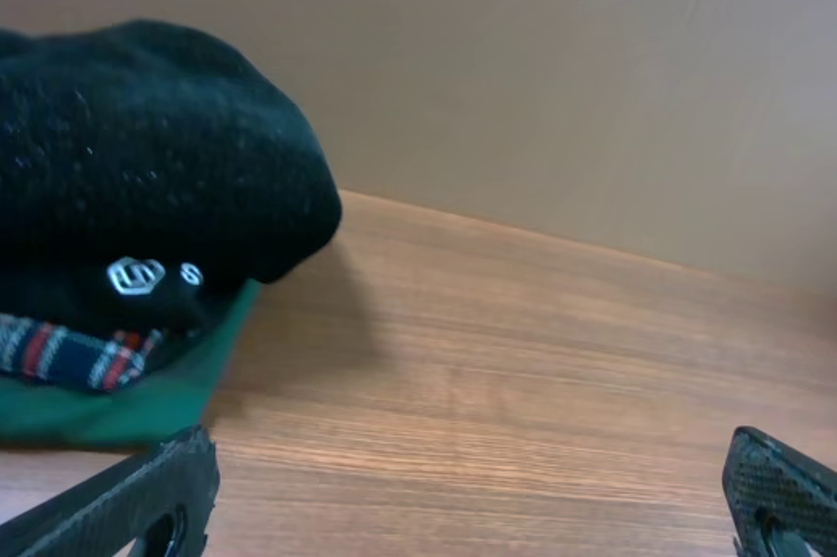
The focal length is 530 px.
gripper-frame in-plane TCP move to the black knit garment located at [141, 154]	15.7 cm to the left, 1.1 cm up
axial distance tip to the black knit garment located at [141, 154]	17.4 cm
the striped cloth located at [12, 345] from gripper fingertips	25.6 cm
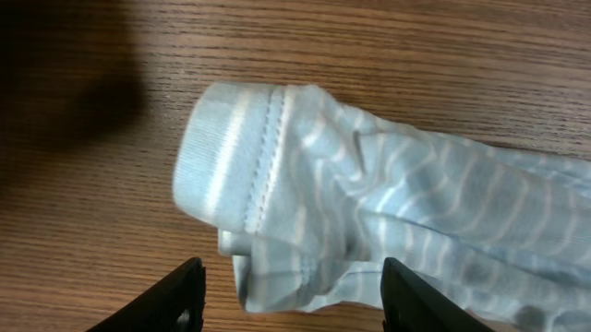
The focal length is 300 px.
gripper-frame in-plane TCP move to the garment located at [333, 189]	1.4 cm to the right, 2.1 cm up
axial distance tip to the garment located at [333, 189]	1.7 cm
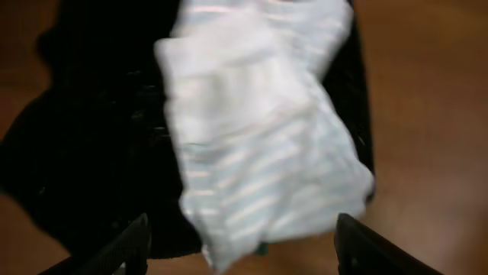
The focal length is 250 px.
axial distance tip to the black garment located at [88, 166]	6.4 cm
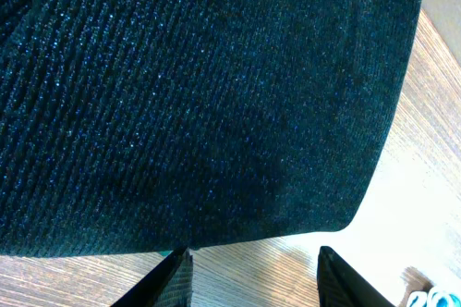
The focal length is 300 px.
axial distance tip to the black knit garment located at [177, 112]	2.9 cm
